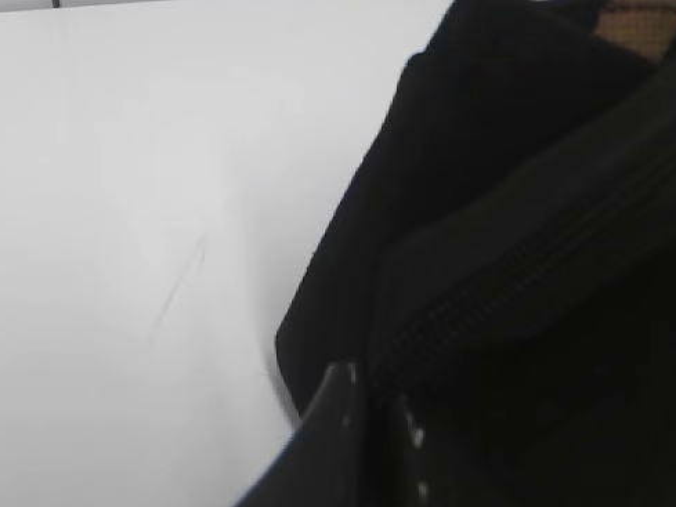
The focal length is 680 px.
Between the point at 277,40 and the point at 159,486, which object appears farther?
the point at 277,40

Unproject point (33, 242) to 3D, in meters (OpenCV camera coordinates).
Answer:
(-0.136, -0.005, 0.313)

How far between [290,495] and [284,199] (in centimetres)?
27.5

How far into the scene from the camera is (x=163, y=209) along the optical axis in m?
0.33

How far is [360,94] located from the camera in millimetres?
403

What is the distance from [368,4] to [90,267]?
27.0 cm

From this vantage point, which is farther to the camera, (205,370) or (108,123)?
(108,123)

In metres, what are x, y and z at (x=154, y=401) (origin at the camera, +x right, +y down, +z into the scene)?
(-0.072, 0.058, 0.273)

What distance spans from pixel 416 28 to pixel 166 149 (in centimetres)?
19.7

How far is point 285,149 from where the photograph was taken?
36.8cm

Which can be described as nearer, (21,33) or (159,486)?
(159,486)

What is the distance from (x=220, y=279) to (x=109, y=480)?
9.6 centimetres

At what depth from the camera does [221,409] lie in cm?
27.4

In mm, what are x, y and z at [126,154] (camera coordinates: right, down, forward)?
(-108, -51, 352)

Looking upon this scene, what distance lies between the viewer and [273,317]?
0.30 meters

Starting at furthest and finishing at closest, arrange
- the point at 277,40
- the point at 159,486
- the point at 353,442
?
the point at 277,40
the point at 159,486
the point at 353,442

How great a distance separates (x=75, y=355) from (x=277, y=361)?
0.08m

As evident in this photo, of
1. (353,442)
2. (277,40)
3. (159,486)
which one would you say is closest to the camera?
(353,442)

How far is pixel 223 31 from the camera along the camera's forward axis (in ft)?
1.40

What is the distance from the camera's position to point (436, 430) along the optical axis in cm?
9.3

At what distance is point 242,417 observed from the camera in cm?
27.3

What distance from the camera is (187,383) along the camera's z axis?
0.28 m

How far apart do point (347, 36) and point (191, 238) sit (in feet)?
0.63
